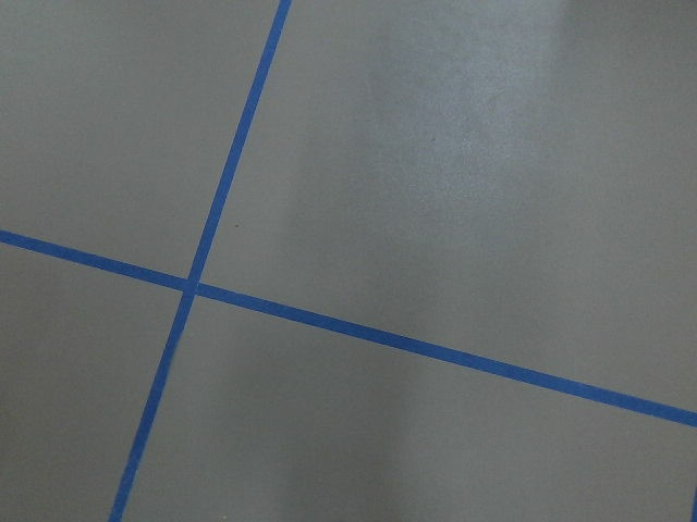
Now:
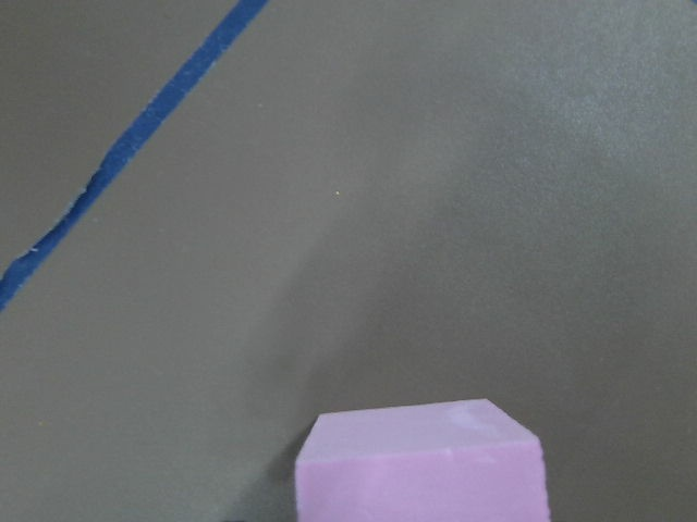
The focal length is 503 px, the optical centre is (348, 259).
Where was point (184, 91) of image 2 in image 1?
[124, 494]
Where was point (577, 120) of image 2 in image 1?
[325, 427]
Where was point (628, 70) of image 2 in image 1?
[341, 389]
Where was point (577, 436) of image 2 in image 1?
out of view
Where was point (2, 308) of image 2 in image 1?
out of view
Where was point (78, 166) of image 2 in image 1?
out of view
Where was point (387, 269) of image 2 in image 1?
out of view
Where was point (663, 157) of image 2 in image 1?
[374, 429]
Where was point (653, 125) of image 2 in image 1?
[363, 414]
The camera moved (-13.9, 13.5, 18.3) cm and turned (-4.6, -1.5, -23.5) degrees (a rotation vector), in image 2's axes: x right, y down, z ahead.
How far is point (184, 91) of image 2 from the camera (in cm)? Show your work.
In image 1: (124, 494)
Lens distortion: small
With the camera's turn undone = (124, 494) rotated by (4.6, 1.5, 23.5) degrees = (81, 344)
Shift in y = 344 - 91 = 253 px
Pixels from centre = 344 - 259 = 85 px
Depth = (focal length · move down - pixels from centre · move ahead) / shift = (503 · 13.5 - 85 · 18.3) / 253 = (6790.5 - 1555.5) / 253 = 5235 / 253 = 20.7 cm
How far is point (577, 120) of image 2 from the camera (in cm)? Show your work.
In image 1: (325, 427)
Lens distortion: small
With the camera's turn undone = (325, 427) rotated by (4.6, 1.5, 23.5) degrees = (283, 364)
Shift in x = 283 - 577 = -294 px
Pixels from centre = 283 - 348 = -65 px
Depth = (focal length · move right - pixels from centre · move ahead) / shift = (503 · (-13.9) - (-65) · 18.3) / (-294) = (-6991.7 - (-1189.5)) / (-294) = -5802.2 / (-294) = 19.7 cm
